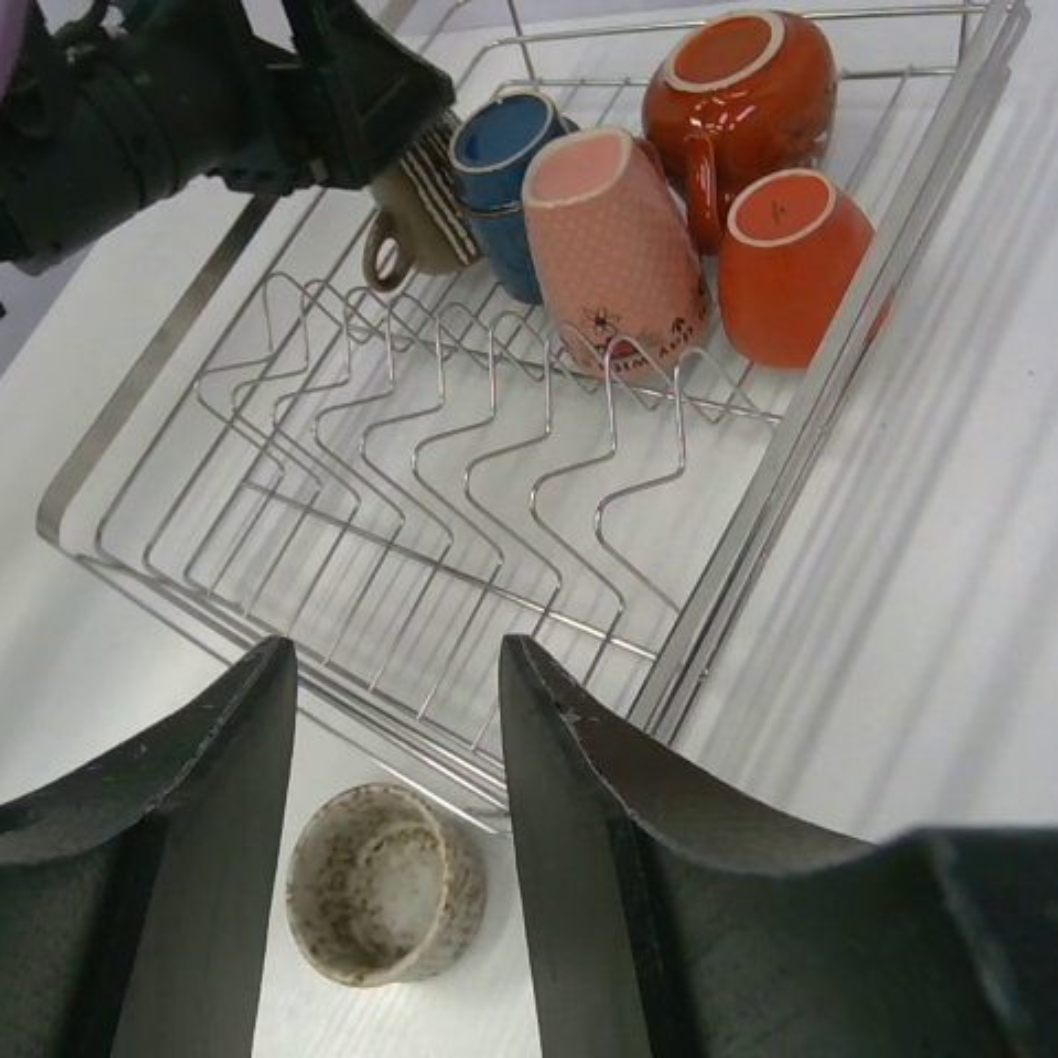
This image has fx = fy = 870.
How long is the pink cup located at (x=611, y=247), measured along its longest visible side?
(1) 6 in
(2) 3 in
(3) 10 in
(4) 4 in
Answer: (4)
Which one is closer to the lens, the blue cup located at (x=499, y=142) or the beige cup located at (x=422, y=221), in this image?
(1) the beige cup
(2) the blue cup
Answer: (2)
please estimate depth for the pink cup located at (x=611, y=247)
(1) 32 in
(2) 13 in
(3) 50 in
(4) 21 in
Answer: (2)
